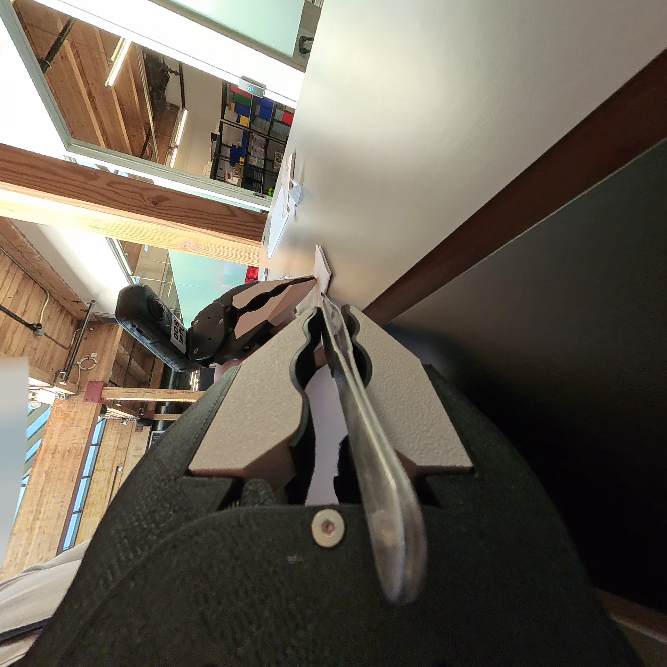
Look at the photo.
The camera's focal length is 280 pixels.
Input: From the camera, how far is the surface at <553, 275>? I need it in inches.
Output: 3.1 inches
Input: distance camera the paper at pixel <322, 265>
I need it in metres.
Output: 0.278 metres
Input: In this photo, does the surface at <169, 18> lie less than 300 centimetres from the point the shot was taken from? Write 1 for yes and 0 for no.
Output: 1
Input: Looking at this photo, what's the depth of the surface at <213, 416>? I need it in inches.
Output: 3.0 inches
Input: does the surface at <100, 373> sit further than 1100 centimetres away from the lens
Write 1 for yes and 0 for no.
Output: 0
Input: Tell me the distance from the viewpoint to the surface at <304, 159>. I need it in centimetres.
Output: 44.1 centimetres
